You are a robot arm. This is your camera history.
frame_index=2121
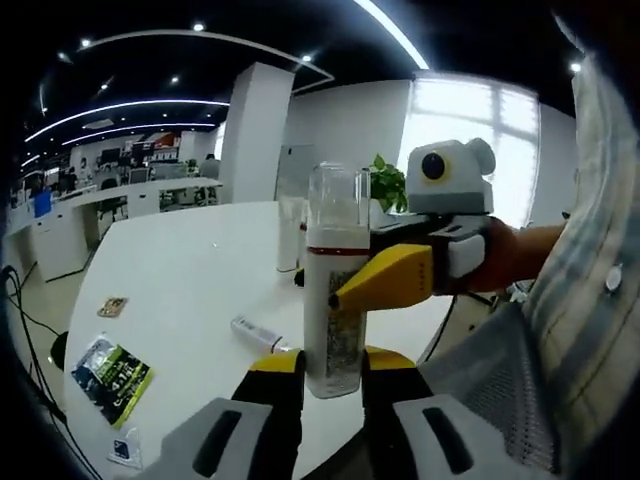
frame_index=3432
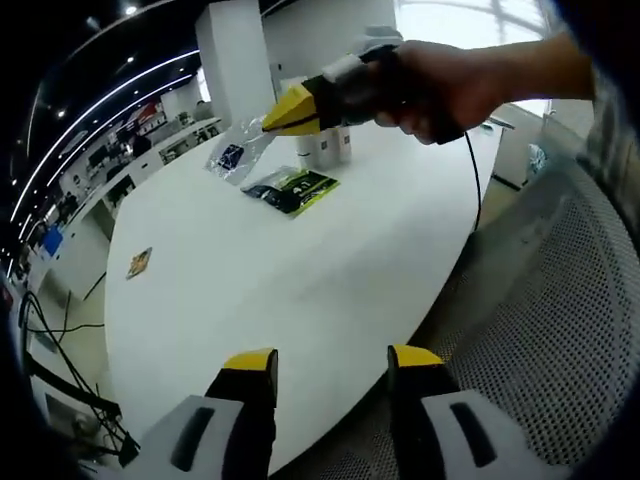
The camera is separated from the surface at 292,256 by ten inches.
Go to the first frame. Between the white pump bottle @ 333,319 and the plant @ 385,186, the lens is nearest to the white pump bottle.
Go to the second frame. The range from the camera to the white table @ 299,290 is eight inches.
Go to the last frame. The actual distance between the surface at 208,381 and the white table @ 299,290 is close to five inches.
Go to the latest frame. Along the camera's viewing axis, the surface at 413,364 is three inches out.
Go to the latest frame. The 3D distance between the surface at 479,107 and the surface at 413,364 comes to eight inches.
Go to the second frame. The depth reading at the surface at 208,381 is six inches.
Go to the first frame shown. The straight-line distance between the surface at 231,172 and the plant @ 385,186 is ninety inches.
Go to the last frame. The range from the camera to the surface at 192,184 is eighteen inches.
